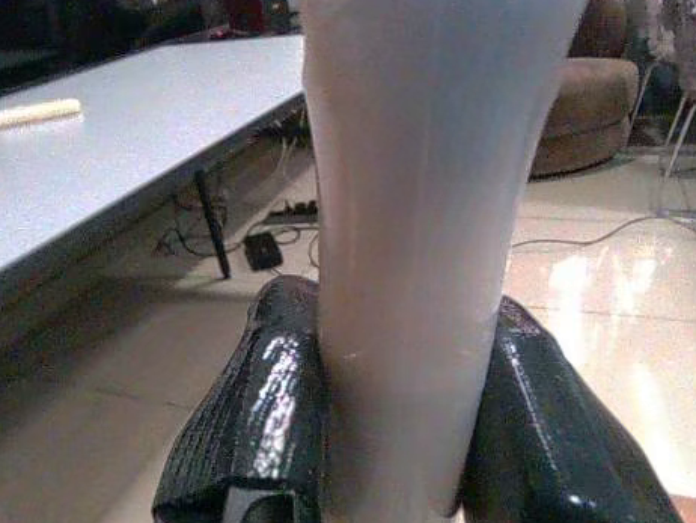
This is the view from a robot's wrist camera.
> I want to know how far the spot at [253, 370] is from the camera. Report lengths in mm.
The camera is 68 millimetres from the spot at [253, 370].
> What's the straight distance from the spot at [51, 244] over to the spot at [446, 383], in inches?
I'd say 18 inches.
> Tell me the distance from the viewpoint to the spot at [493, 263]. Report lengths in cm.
Estimated at 6 centimetres.
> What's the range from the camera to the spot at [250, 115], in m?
Depth: 0.69 metres.
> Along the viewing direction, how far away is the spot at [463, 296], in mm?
The depth is 62 millimetres.
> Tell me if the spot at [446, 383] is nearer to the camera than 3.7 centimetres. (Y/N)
N.
